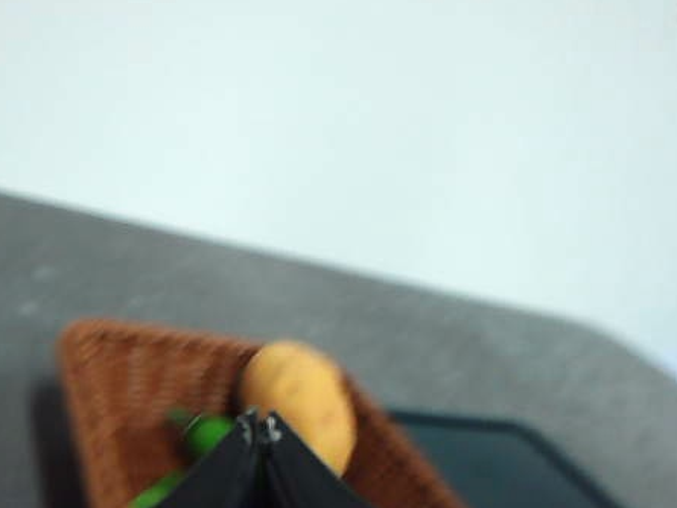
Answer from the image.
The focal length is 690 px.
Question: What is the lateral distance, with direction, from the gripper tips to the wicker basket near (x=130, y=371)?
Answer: 7.7 cm to the left, more or less.

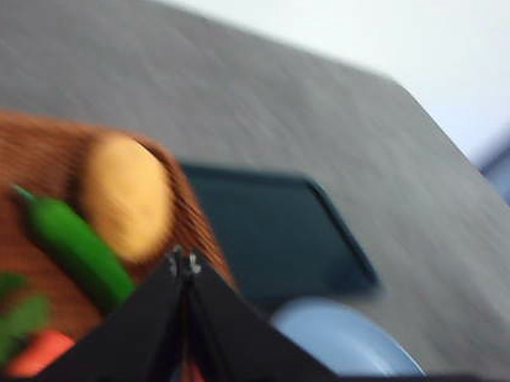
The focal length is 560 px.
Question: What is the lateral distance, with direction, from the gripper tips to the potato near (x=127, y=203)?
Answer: 3.8 cm to the left, more or less.

